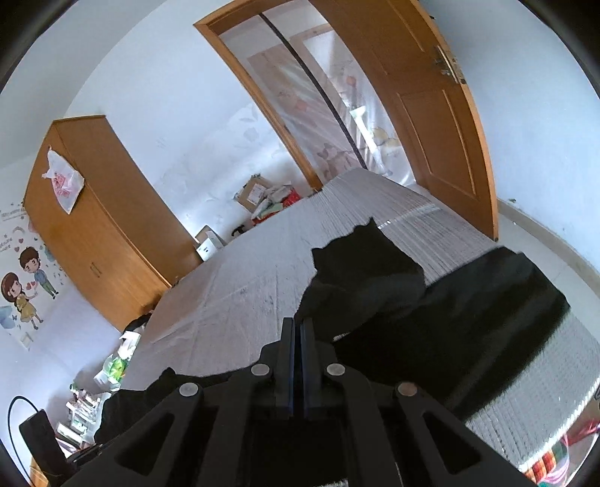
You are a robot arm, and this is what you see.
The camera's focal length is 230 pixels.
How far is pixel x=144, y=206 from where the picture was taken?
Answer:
1249 mm
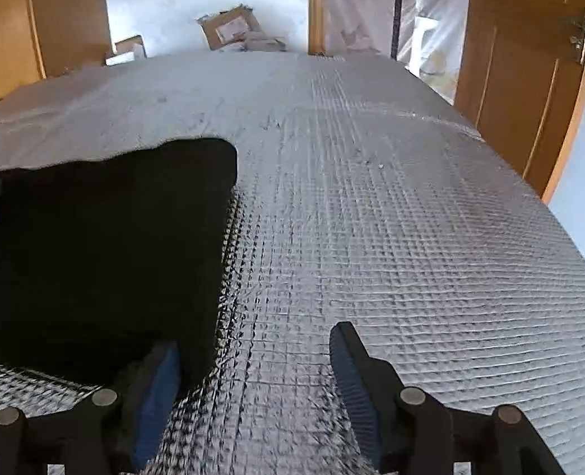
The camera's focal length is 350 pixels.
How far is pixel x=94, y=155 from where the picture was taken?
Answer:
260 mm
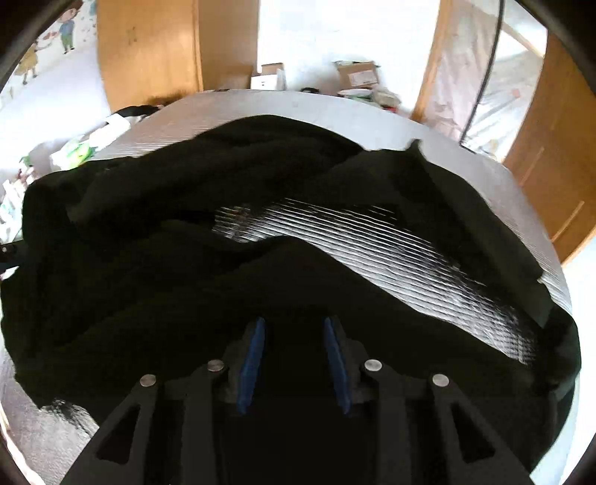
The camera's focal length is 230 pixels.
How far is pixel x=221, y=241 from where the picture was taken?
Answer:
152 mm
